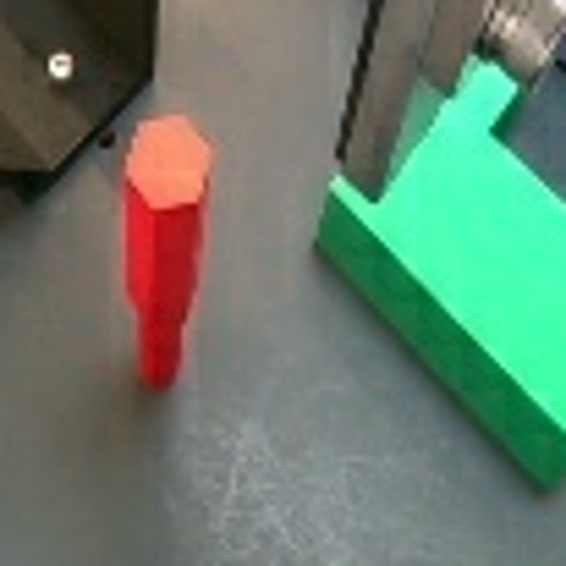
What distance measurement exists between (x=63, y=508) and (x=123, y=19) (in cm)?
13.9

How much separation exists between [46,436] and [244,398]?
0.068 metres

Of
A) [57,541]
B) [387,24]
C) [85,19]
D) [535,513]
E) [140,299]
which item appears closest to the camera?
[387,24]

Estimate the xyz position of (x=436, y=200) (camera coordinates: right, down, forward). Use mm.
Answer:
(52, -22, 308)

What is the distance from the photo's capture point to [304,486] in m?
0.298

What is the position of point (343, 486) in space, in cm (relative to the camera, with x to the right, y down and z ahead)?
(1.9, 4.9, 30.0)

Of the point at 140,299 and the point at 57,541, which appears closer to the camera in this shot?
the point at 140,299

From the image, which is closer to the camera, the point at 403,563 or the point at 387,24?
the point at 387,24

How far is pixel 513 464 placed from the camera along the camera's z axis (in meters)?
0.312

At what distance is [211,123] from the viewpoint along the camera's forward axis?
34.1 centimetres

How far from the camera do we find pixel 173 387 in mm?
302

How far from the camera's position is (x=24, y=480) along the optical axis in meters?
0.283

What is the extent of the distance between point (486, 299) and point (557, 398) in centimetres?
3.0

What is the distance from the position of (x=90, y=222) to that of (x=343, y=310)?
0.096m

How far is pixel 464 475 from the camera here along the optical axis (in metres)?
0.308

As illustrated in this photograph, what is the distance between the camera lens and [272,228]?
0.329m

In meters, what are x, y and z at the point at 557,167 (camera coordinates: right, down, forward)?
(0.106, -0.035, 0.357)

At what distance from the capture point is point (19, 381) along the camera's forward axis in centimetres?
29.4

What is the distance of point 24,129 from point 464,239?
163 millimetres

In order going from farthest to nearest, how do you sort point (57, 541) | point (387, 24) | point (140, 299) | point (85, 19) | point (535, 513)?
point (85, 19) > point (535, 513) > point (57, 541) > point (140, 299) > point (387, 24)

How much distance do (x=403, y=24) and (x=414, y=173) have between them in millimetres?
198

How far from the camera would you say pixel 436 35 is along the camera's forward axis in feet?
0.373
